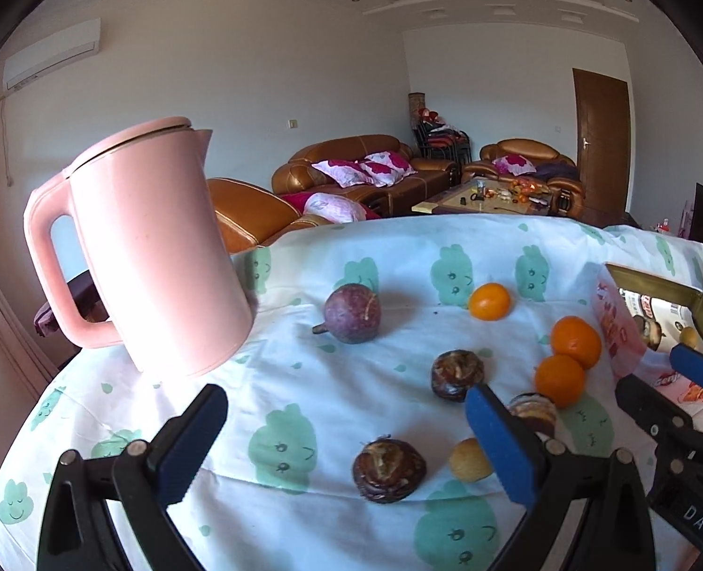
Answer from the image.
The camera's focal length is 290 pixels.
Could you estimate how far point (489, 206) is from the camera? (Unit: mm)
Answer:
1577 mm
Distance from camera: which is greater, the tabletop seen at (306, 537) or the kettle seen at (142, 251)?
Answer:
the kettle
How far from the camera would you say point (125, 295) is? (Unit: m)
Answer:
0.176 m
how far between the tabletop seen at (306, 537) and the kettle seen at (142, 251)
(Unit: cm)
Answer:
21.3 cm
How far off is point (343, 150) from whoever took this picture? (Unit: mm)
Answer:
2698 mm
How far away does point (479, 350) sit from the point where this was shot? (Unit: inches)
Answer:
8.4 in
